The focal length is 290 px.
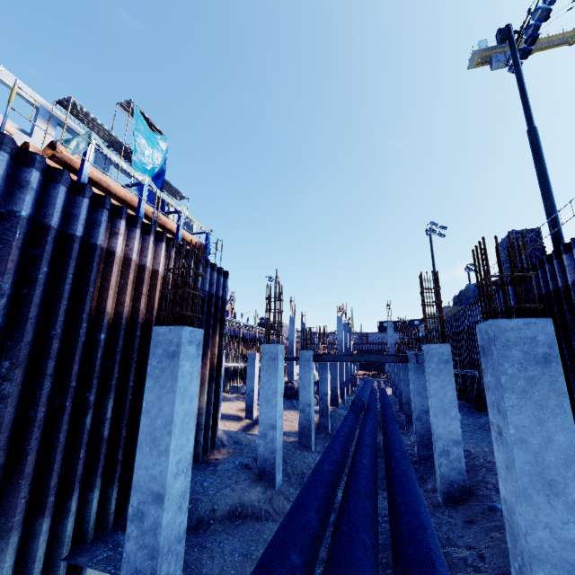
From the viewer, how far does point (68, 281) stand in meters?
5.86

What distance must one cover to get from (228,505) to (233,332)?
2294 cm

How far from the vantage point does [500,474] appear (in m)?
3.51

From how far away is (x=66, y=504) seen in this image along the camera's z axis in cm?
562

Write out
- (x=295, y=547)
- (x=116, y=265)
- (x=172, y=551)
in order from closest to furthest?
(x=295, y=547)
(x=172, y=551)
(x=116, y=265)

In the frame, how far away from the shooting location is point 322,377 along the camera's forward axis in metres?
18.4

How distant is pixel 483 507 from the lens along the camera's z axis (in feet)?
21.1

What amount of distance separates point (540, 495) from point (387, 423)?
895 centimetres

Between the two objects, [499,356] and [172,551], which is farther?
[172,551]

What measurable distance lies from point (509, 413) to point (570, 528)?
111 cm

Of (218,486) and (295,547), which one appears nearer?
(295,547)

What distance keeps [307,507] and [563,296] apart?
10.1 metres

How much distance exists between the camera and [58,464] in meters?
5.48

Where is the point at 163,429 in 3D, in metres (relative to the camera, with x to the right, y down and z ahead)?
(-1.89, 2.17, 4.41)

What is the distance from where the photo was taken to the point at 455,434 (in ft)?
24.4

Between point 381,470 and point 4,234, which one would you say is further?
point 381,470

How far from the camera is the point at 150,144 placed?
77.8 feet

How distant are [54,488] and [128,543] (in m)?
2.43

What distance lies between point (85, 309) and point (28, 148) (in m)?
3.94

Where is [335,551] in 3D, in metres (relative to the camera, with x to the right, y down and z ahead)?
(0.61, 3.34, 3.64)

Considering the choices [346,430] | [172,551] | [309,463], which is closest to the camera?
[172,551]

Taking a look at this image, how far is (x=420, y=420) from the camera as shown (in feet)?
39.4

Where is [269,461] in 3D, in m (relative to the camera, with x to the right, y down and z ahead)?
(-0.52, 5.19, 8.59)
